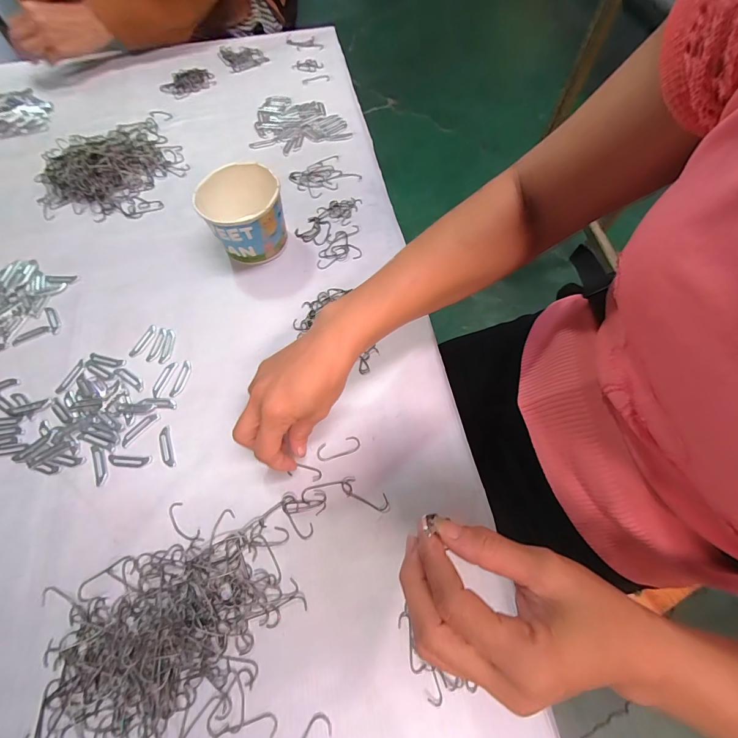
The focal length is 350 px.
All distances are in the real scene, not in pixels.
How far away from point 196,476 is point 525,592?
0.28 meters

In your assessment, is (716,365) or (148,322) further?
(148,322)

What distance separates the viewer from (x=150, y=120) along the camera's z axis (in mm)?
552

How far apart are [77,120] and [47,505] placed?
2.036 feet

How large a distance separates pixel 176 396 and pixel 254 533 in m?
0.16

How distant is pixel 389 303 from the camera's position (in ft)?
0.92

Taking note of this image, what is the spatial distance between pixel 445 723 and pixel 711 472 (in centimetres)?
24.2

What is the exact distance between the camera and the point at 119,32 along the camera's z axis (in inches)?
23.81

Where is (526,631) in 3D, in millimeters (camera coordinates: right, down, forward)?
(71, 119, 159)

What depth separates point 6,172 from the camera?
1.645 ft

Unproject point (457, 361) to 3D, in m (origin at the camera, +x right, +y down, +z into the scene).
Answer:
(0.116, -0.009, 0.460)

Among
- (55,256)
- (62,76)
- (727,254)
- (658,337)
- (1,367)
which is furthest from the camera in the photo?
(62,76)

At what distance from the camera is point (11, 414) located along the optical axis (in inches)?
13.98

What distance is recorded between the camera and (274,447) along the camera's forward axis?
0.917ft

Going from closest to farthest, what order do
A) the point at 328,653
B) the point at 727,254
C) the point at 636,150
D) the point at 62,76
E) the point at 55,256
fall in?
the point at 727,254
the point at 636,150
the point at 328,653
the point at 55,256
the point at 62,76

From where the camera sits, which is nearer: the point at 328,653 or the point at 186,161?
the point at 328,653

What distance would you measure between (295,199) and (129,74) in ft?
1.50

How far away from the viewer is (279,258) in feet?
1.42

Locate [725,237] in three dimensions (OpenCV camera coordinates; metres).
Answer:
(0.162, -0.060, 0.159)

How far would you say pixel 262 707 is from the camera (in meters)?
0.26

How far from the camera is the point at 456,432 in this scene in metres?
0.34

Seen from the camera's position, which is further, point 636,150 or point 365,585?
point 365,585

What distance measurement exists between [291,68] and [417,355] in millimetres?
591
